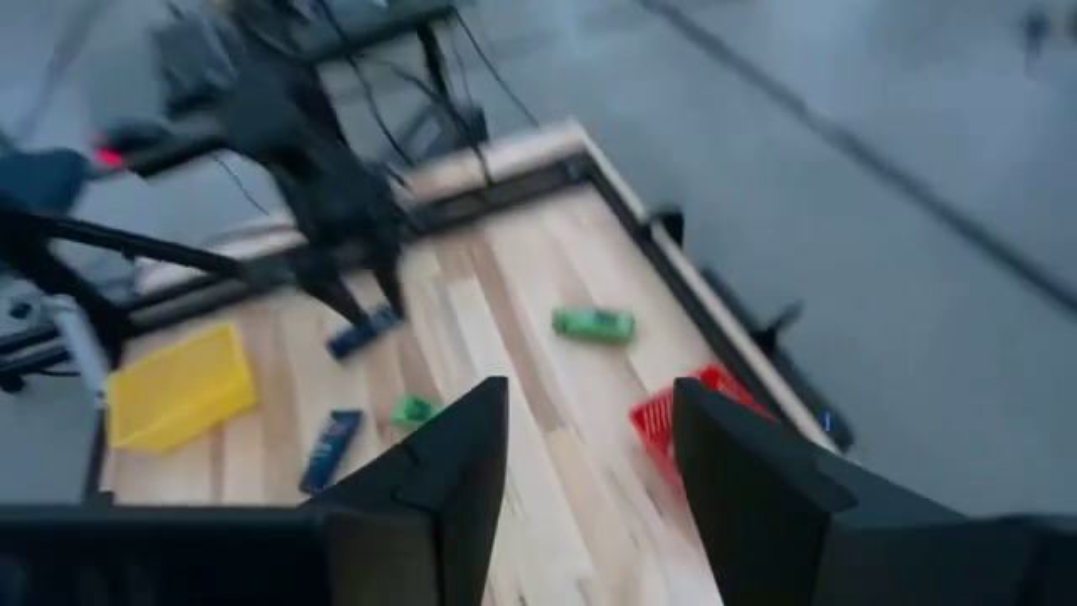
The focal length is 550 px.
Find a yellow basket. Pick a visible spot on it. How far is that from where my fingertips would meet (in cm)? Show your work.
Where the fingertips would meet: pixel (592, 397), depth ≈ 10.9 cm
Yellow basket: pixel (185, 388), depth ≈ 66.6 cm
Forward = object depth − fingertip depth = 66.6 − 10.9 = 55.7 cm
Right of the fingertips ≈ -44.5 cm
Down from the fingertips ≈ 8.4 cm
Distance = √(forward² + right² + down²) = √(55.7² + (-44.5)² + 8.4²) = 71.8 cm
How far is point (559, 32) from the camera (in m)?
3.08
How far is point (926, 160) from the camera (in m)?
2.17
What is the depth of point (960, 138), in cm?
223.1
